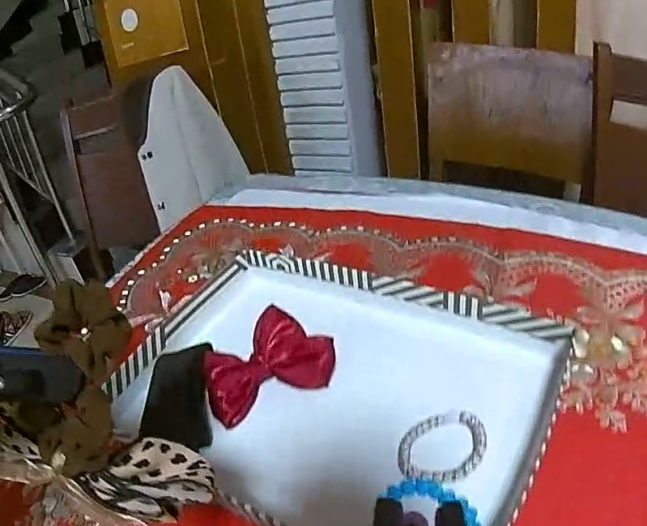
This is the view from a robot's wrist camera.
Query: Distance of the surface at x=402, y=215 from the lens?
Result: 59.1 centimeters.
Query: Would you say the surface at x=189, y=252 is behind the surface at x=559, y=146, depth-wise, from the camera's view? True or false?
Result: False.
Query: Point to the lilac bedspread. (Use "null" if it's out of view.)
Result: null
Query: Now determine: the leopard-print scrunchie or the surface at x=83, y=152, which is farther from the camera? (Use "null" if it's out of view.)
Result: The surface at x=83, y=152.
